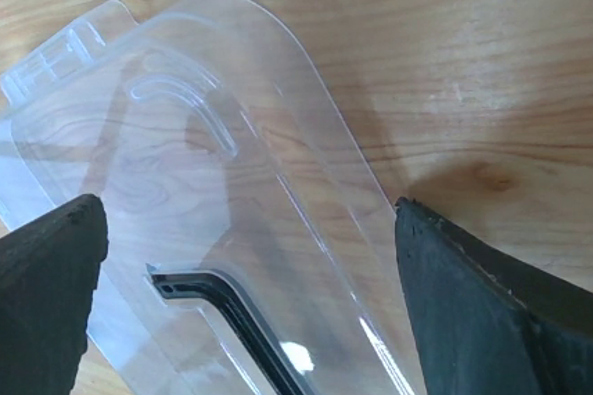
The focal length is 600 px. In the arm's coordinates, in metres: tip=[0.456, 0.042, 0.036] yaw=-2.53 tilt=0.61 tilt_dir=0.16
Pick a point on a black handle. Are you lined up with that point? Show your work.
Black handle: pixel (290, 387)
Spot straight below the gripper: (296, 166)
Offset right in the picture ≈ 0.006 m
Offset up in the picture ≈ -0.087 m
Picture right, in the arm's axes = (cos(yaw), sin(yaw)) = (cos(-2.53), sin(-2.53)) = (-0.819, -0.574)
Picture up, in the arm's axes = (-sin(yaw), cos(yaw)) = (0.574, -0.819)
Move = offset right · picture right + offset up · picture up = 0.006 · (-0.819, -0.574) + (-0.087) · (0.574, -0.819) = (-0.055, 0.068) m
Goal = tip + move = (0.456, 0.042) + (-0.055, 0.068) = (0.401, 0.110) m
Length of the move = √((-0.055)² + 0.068²) = 0.087 m
Lined up (within 0.02 m)? 0.087 ≥ 0.02, so no
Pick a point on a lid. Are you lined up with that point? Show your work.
Lid: pixel (172, 117)
Spot straight below the gripper: (296, 166)
Offset right in the picture ≈ -0.043 m
Offset up in the picture ≈ 0.001 m
Picture right, in the arm's axes = (cos(yaw), sin(yaw)) = (cos(-2.53), sin(-2.53)) = (-0.819, -0.574)
Picture up, in the arm's axes = (-sin(yaw), cos(yaw)) = (0.574, -0.819)
Move = offset right · picture right + offset up · picture up = -0.043 · (-0.819, -0.574) + 0.001 · (0.574, -0.819) = (0.036, 0.024) m
Goal = tip + move = (0.456, 0.042) + (0.036, 0.024) = (0.492, 0.066) m
Length of the move = √(0.036² + 0.024²) = 0.043 m
Lined up (within 0.02 m)? 0.043 ≥ 0.02, so no
